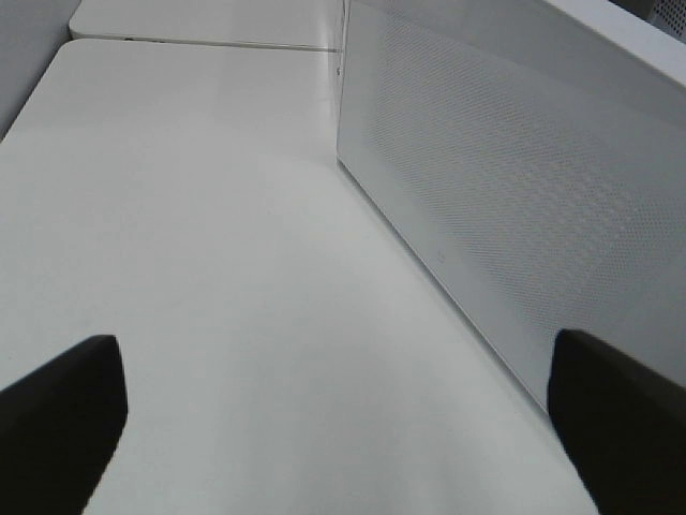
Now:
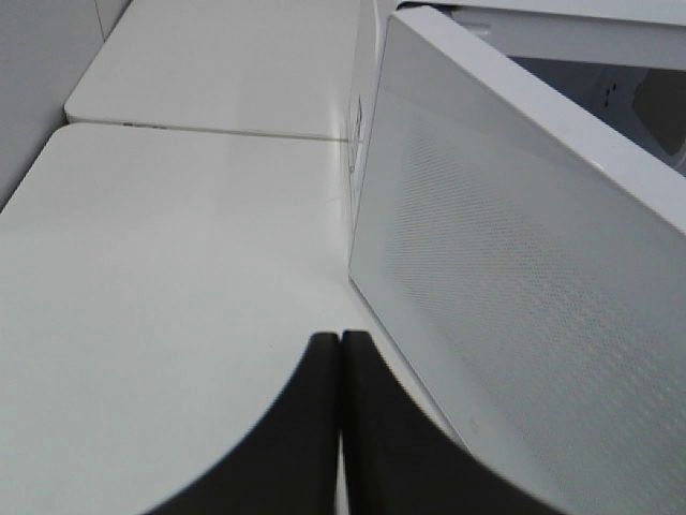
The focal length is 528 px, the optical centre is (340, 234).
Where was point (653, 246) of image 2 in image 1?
[569, 42]
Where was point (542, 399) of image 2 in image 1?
[495, 214]
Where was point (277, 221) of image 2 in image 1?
[271, 118]
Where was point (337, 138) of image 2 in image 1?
[325, 49]
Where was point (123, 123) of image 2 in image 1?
[125, 38]
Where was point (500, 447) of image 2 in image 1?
[465, 276]
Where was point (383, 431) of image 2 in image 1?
on the gripper
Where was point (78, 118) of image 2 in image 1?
[82, 34]
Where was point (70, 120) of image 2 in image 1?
[74, 36]
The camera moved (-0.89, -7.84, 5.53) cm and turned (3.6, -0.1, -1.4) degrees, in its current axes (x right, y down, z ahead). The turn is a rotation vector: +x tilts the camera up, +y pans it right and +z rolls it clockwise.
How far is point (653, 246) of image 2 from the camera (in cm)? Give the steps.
Match in image 1: (569, 42)
Lens distortion: small
With the camera's turn undone = (569, 42) rotated by (-3.6, 0.1, 1.4) degrees = (570, 84)
Disparity in y = 84 - 246 = -162 px
Pixels from centre = 84 - 234 = -150 px
Depth = (focal length · move down - pixels from centre · move ahead) / disparity = (528 · (-7.84) - (-150) · 5.53) / (-162) = (-4139.52 - (-829.5)) / (-162) = -3310.02 / (-162) = 20.4 cm
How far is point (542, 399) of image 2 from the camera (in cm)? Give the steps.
Match in image 1: (495, 214)
Lens distortion: small
With the camera's turn undone = (495, 214) rotated by (-3.6, 0.1, 1.4) degrees = (496, 251)
Disparity in y = 251 - 399 = -148 px
Pixels from centre = 251 - 234 = 17 px
Depth = (focal length · move down - pixels from centre · move ahead) / disparity = (528 · (-7.84) - 17 · 5.53) / (-148) = (-4139.52 - 94.01) / (-148) = -4233.53 / (-148) = 28.6 cm
